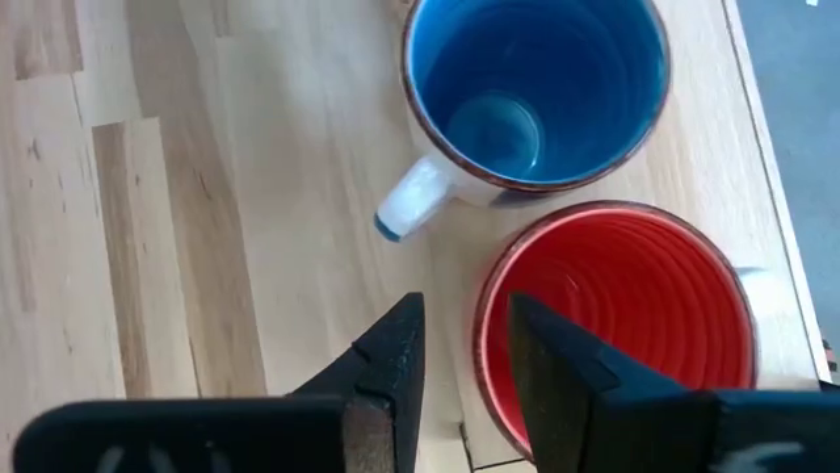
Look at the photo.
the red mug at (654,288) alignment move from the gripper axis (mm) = right: 81 and down: 24
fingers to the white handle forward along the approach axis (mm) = 50
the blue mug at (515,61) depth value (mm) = 202
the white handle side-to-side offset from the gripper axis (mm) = left: 13
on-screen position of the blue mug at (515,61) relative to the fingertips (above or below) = above
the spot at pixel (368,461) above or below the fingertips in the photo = below
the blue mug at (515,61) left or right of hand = right
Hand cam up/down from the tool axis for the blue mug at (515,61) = up
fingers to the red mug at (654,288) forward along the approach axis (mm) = 58
